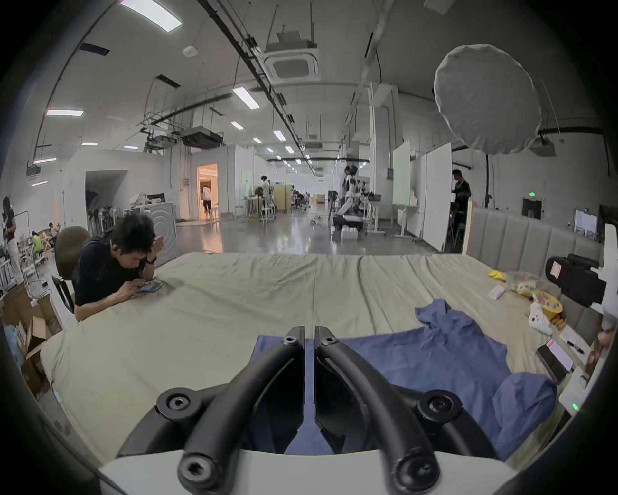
Looking through the camera, the spot at (421, 234) is about 3.2m away.
The spot at (210, 221) has a depth from the camera of 5.8m.
distance from the spot at (202, 334) to the spot at (421, 234) is roughly 3.8m
The distance between the lens and the spot at (217, 278) is 0.7m.
The spot at (332, 408) lies at a distance from the spot at (210, 221) of about 6.8m.
The camera is separated from the spot at (452, 224) by 3.1m.
Comparing the spot at (292, 236) and the spot at (332, 408), the more distant object is the spot at (292, 236).
